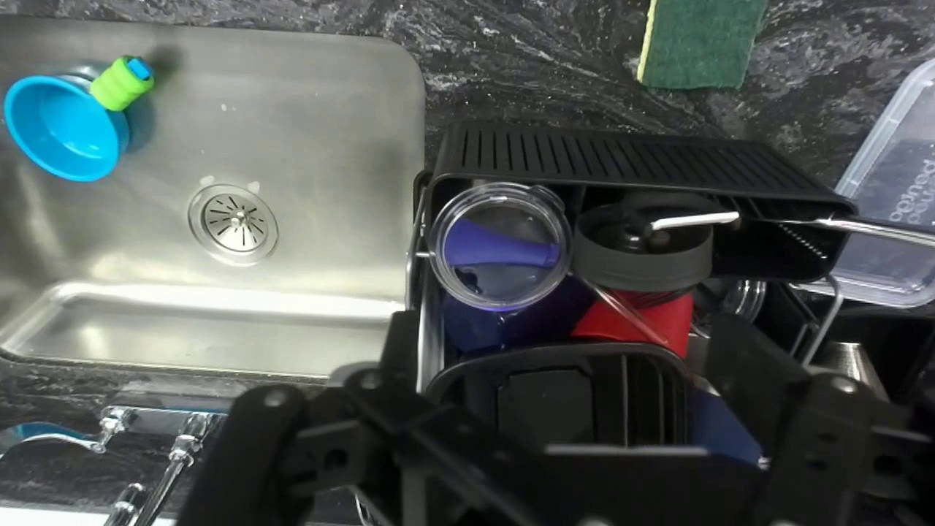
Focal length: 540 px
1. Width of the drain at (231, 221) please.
11.2 centimeters
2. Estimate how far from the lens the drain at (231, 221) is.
70.0 centimeters
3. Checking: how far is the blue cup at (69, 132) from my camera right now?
62.5 centimeters
